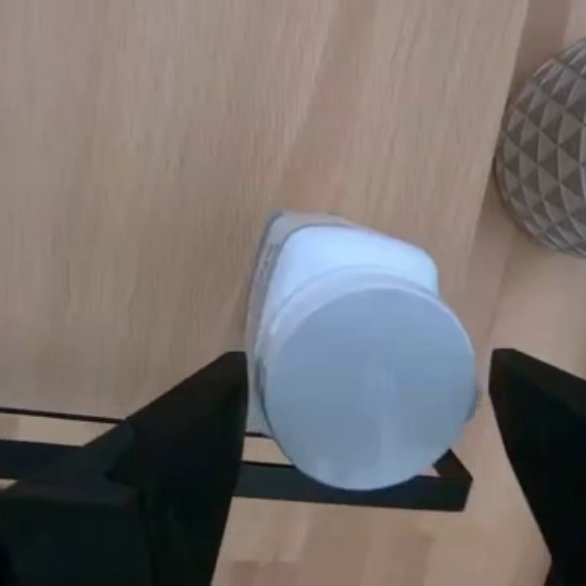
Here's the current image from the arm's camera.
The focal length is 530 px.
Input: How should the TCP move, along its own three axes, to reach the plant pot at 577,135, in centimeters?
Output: right 10.8cm, up 3.8cm, forward 15.8cm
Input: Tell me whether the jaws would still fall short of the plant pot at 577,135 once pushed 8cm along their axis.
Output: yes
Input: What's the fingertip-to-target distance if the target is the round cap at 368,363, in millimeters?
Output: around 18mm
